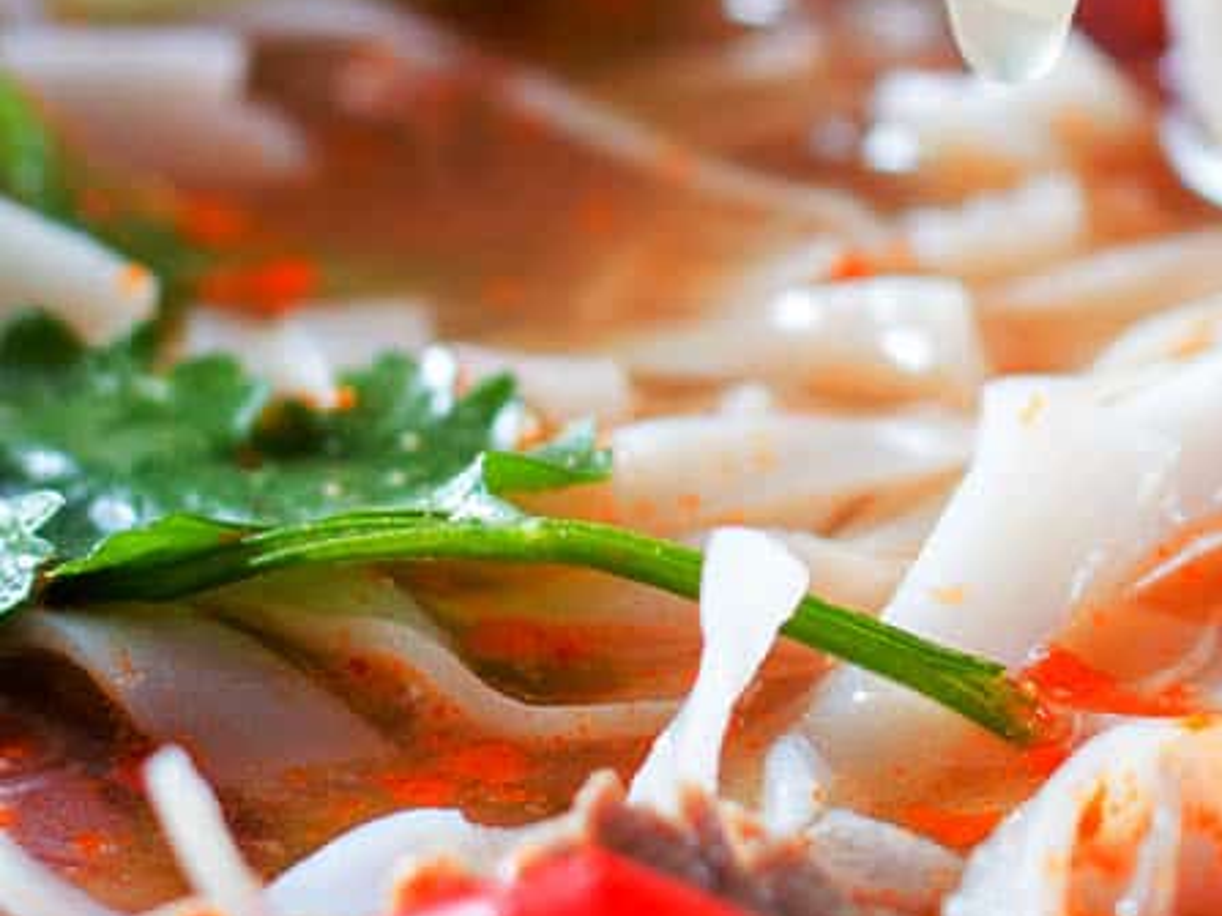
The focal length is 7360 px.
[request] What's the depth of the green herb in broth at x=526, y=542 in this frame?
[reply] Around 15.0 in
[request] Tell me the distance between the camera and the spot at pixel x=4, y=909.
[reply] Around 14.1 in
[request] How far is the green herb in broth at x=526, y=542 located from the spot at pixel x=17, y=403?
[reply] Around 1.5 in
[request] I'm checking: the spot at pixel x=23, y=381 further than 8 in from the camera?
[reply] Yes
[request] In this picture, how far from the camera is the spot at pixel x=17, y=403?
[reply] Around 15.9 in
